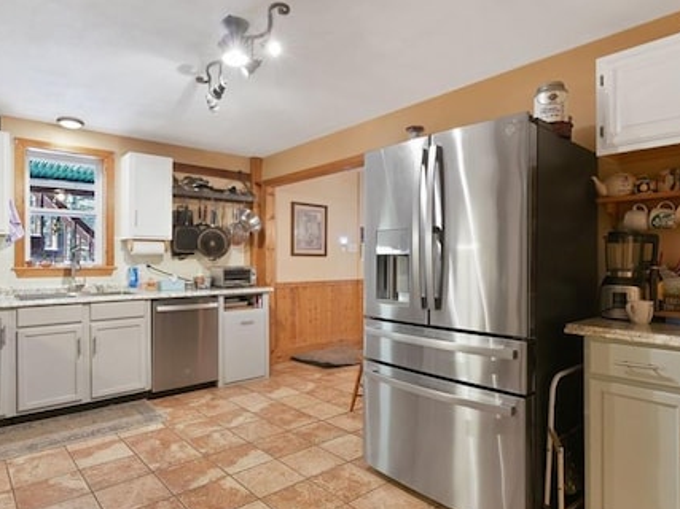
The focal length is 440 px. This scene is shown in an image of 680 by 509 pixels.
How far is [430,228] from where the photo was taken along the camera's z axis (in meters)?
2.13

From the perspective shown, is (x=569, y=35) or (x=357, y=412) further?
(x=357, y=412)

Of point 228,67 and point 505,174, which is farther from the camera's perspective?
point 228,67

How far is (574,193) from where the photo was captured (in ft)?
7.04

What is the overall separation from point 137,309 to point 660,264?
3578 mm

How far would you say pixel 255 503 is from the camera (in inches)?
85.0

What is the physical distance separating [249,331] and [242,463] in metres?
1.82

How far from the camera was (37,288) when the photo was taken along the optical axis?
11.8ft

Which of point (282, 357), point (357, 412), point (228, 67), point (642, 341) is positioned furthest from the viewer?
point (282, 357)

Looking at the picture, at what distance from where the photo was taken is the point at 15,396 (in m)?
3.04

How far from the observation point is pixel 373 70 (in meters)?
2.71

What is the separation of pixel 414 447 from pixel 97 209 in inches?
138

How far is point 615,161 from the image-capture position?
2.33 metres

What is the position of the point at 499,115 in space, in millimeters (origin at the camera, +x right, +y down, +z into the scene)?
(982, -865, 2770)

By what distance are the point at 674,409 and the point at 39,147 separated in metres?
4.54

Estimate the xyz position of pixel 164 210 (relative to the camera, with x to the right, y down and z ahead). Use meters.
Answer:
(-1.68, -0.42, 4.10)

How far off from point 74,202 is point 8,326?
1.37m

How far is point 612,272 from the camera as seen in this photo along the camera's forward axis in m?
2.21

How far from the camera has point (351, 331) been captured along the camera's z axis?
245 inches

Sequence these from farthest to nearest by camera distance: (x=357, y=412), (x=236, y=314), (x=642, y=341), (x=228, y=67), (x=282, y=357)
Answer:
(x=282, y=357), (x=236, y=314), (x=357, y=412), (x=228, y=67), (x=642, y=341)

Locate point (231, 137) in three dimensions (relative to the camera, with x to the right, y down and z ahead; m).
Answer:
(-1.05, -1.13, 4.19)

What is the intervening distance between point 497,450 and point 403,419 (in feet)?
1.65

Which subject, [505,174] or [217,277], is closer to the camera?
[505,174]
